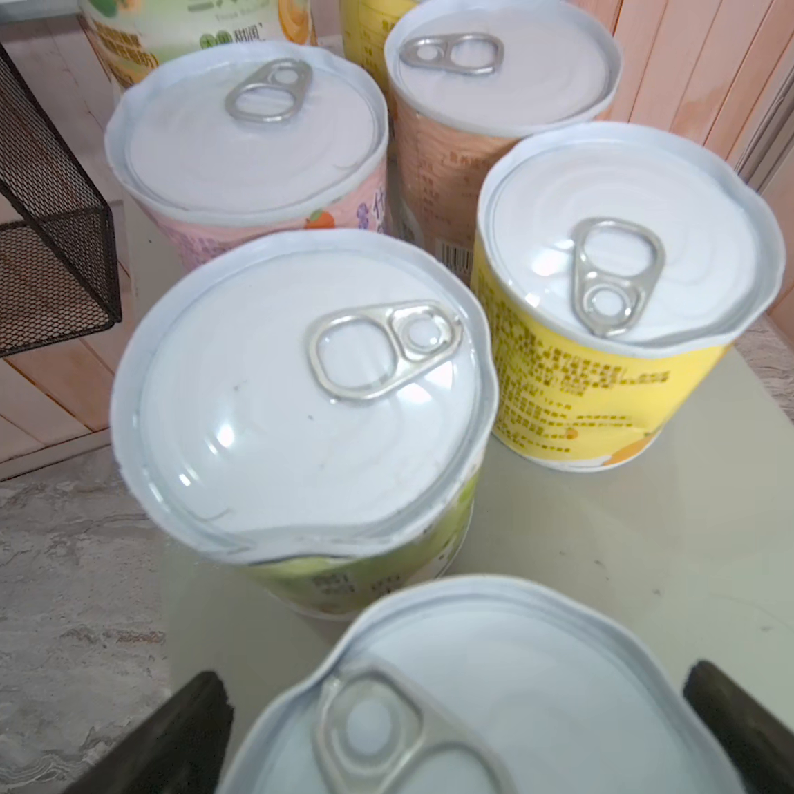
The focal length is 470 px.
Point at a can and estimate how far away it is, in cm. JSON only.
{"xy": [308, 390], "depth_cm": 9.4}
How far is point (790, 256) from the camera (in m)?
0.661
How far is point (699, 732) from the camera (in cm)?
6.9
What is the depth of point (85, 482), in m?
0.511
